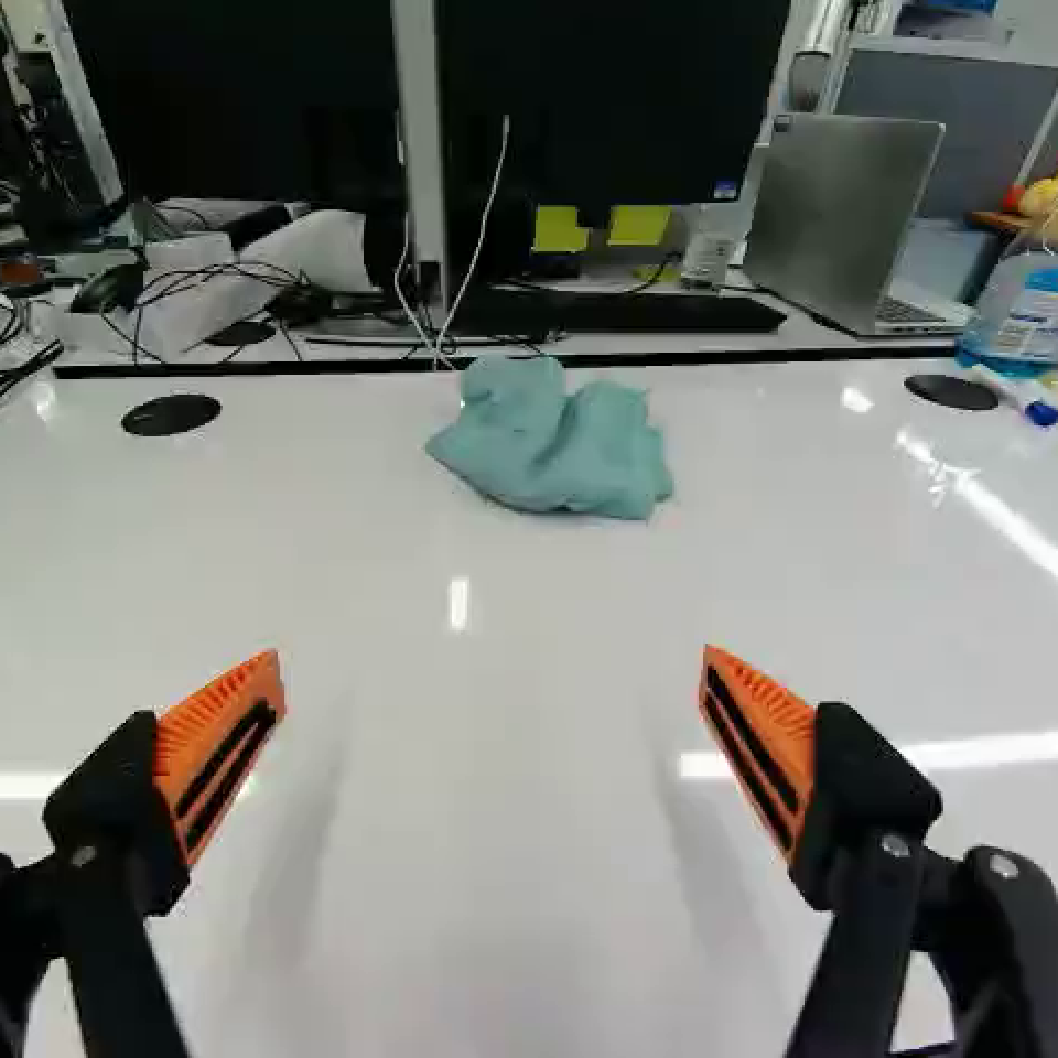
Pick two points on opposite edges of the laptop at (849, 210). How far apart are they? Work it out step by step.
Physical size ≈ 26.3 cm
Edges: (849, 115), (849, 333)
Size in pixels = 333 − 115 = 218 px
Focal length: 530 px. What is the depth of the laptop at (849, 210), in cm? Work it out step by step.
Distance = focal length × physical size ÷ size in pixels = 530 × 26.3 ÷ 218 = 63.9 cm
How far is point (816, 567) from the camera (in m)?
0.350
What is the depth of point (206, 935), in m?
0.188
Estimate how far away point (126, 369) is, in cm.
57.7
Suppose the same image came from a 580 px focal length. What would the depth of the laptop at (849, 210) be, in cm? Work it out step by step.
Distance = focal length × physical size ÷ size in pixels = 580 × 26.3 ÷ 218 = 70.0 cm
